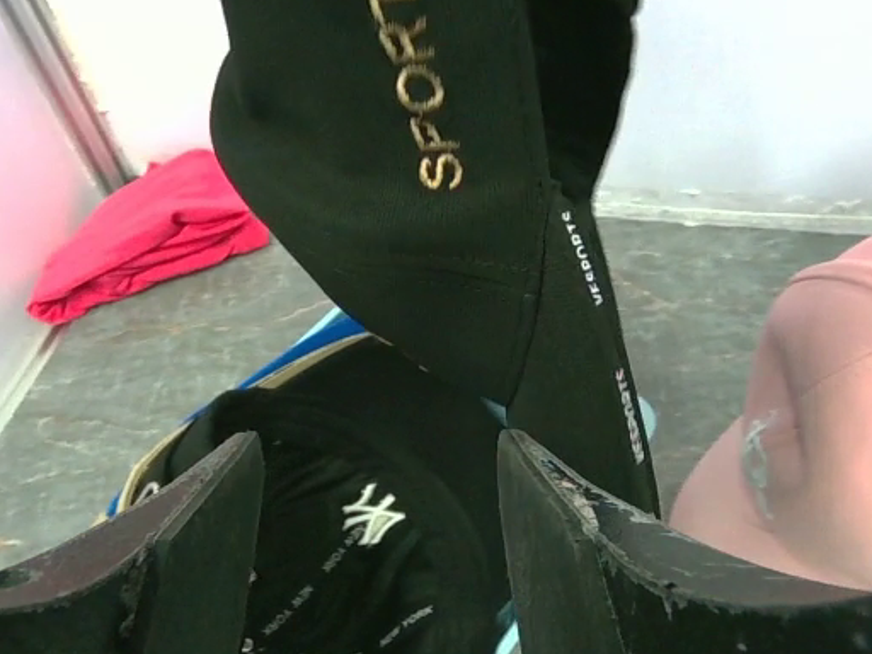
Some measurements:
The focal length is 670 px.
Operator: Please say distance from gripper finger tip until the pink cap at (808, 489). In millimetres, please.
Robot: About 204 millimeters.
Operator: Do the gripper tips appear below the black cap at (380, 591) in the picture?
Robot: No.
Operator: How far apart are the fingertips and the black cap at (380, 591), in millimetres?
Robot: Estimated at 261 millimeters.
